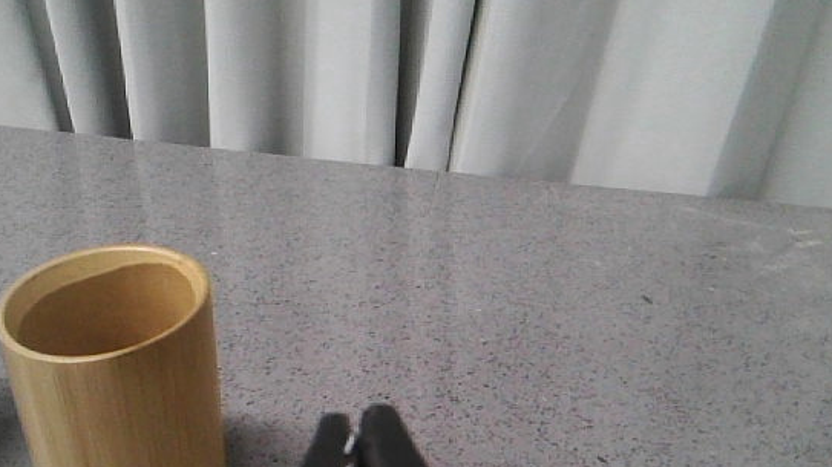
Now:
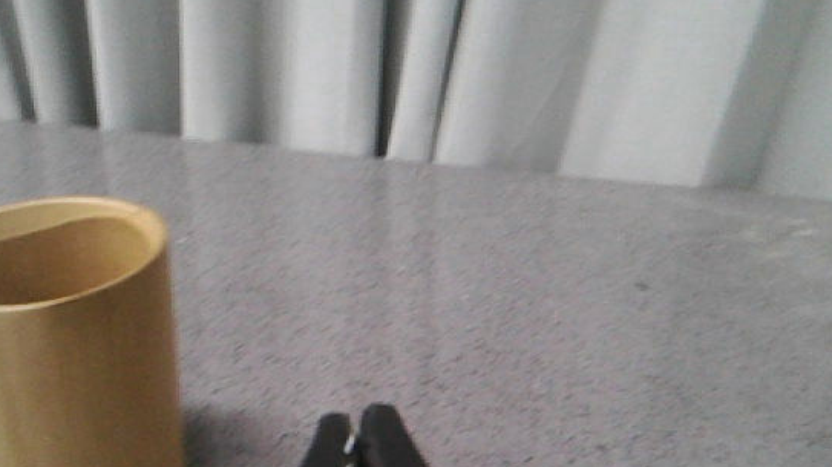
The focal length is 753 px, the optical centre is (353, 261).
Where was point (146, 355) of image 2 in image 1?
[195, 390]
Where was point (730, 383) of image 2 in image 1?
[725, 397]
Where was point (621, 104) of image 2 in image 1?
[632, 116]
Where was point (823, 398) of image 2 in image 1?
[812, 412]
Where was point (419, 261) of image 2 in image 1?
[435, 274]
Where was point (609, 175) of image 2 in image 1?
[620, 182]
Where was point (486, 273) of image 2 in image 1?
[499, 286]
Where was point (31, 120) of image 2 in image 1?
[67, 130]
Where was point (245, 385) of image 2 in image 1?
[276, 397]
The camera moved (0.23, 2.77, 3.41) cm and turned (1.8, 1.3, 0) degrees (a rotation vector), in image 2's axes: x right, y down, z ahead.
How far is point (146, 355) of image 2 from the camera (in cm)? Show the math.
Same point in image 1: (195, 390)
Lens distortion: small
With the camera's turn undone = (195, 390) rotated by (-1.8, -1.3, 0) degrees = (176, 415)
Shift in y = 415 − 355 = 60 px
Pixels from centre = 415 − 261 = 154 px
Depth = (focal length × move down − pixels from centre × move ahead) ÷ shift = (753 × 2.77 − 154 × 3.41) ÷ 60 = (2085.81 − 525.14) ÷ 60 = 1560.67 ÷ 60 = 26.0 cm
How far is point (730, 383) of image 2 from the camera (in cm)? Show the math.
Same point in image 1: (725, 397)
Lens distortion: small
With the camera's turn undone = (725, 397) rotated by (-1.8, -1.3, 0) degrees = (706, 420)
Shift in y = 420 − 383 = 37 px
Pixels from centre = 420 − 261 = 159 px
Depth = (focal length × move down − pixels from centre × move ahead) ÷ shift = (753 × 2.77 − 159 × 3.41) ÷ 37 = (2085.81 − 542.19) ÷ 37 = 1543.62 ÷ 37 = 41.7 cm
